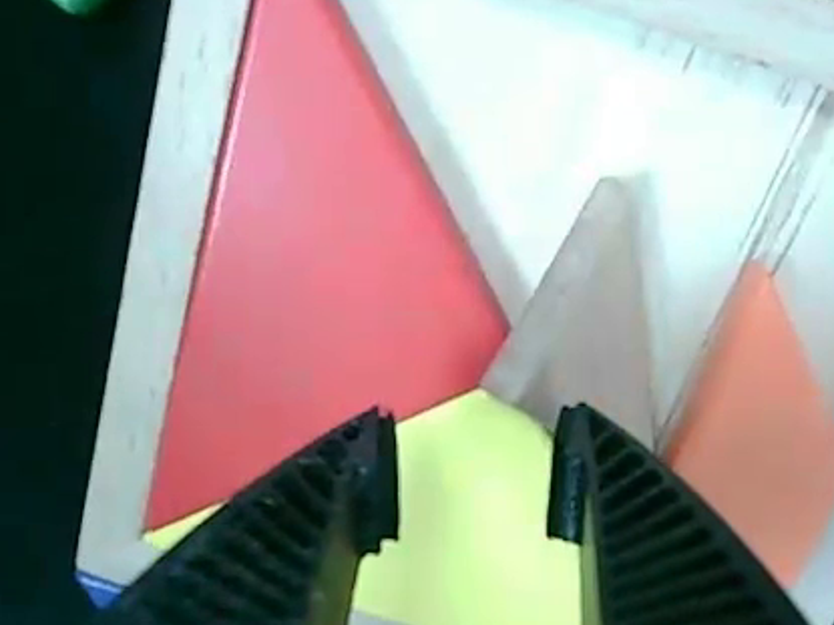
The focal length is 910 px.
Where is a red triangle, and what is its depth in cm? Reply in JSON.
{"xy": [324, 294], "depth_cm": 13.8}
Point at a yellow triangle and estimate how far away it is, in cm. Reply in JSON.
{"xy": [475, 543], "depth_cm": 15.3}
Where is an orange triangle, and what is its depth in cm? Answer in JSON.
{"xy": [756, 414], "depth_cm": 13.9}
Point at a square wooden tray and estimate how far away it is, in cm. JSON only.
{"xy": [216, 113], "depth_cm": 12.7}
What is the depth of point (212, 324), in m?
0.14
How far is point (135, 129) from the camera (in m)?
0.14
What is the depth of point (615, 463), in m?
0.11
